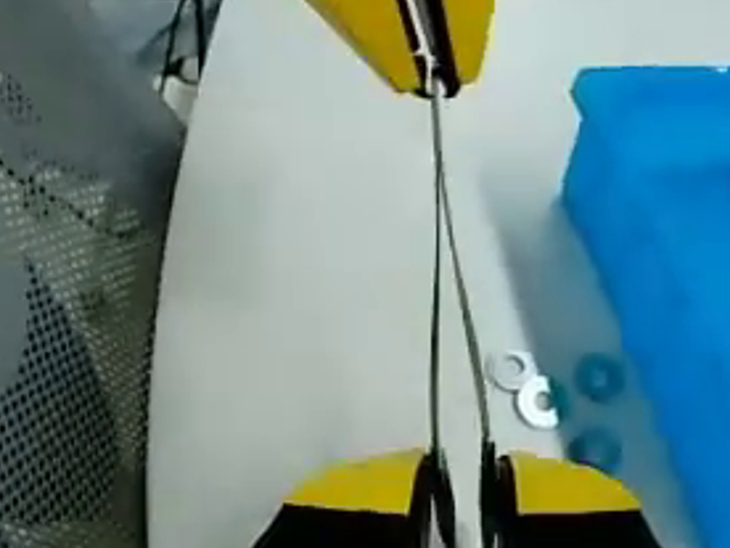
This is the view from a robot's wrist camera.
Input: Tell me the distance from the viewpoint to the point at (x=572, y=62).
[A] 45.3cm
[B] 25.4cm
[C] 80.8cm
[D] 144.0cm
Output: [B] 25.4cm
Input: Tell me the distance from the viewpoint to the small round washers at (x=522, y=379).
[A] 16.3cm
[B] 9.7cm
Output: [A] 16.3cm
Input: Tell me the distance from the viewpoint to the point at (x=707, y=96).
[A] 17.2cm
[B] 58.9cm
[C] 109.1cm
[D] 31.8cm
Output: [A] 17.2cm
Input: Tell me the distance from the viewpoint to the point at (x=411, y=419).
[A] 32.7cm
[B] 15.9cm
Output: [B] 15.9cm
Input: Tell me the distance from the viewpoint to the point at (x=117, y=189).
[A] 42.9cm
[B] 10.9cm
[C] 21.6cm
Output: [C] 21.6cm
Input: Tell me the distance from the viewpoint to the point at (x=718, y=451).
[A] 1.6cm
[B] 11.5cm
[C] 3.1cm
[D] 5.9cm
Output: [B] 11.5cm
